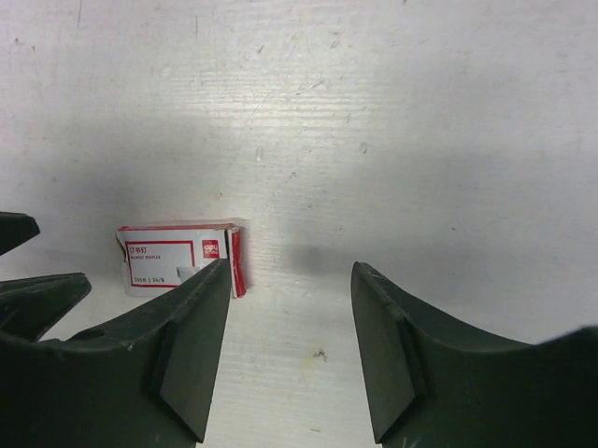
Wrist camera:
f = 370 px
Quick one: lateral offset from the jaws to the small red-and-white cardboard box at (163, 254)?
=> Left: 69 mm.
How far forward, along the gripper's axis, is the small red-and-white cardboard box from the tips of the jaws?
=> Around 32 mm.
